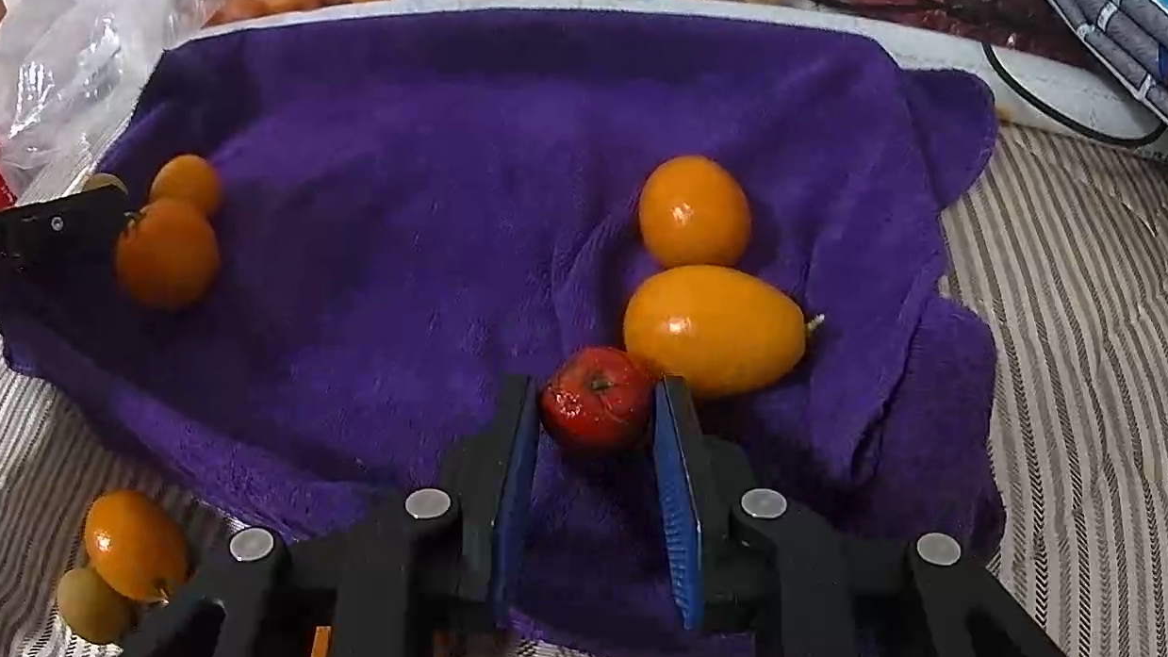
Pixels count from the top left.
Q: Down or up in the picture: which way must the small red fruit at x=595, y=399 go to end up at the purple towel at x=442, y=134?
[A] up
[B] down
A: A
Q: quick depth q: does the purple towel at x=442, y=134 need to go farther from the cam or closer to the cam to get to the small red fruit at x=595, y=399?
[A] farther
[B] closer
A: B
Q: Horizontally in the photo, is the path from the purple towel at x=442, y=134 to the yellow-orange oval fruit at x=711, y=328 to the right or to the left?
[A] left
[B] right
A: B
Q: For the yellow-orange oval fruit at x=711, y=328 to reach the purple towel at x=442, y=134, which vertical direction in the image does it need to move?
[A] down
[B] up
A: B
Q: Would a robot that picked up the purple towel at x=442, y=134 and carried it to the yellow-orange oval fruit at x=711, y=328 need to move it farther from the camera or closer to the camera?
[A] farther
[B] closer
A: B
Q: So the gripper opens to 1 cm. Is the small red fruit at x=595, y=399 narrow enough for it?
[A] No
[B] Yes
A: A
